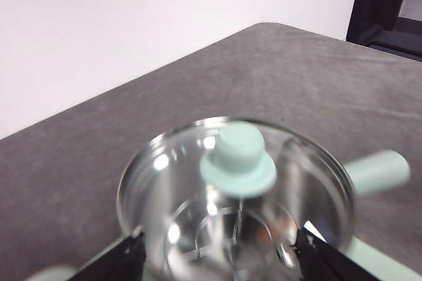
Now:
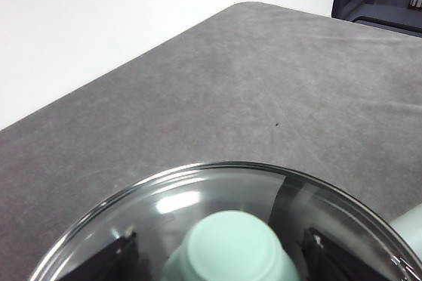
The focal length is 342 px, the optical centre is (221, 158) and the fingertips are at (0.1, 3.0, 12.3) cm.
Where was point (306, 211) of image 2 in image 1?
[296, 156]
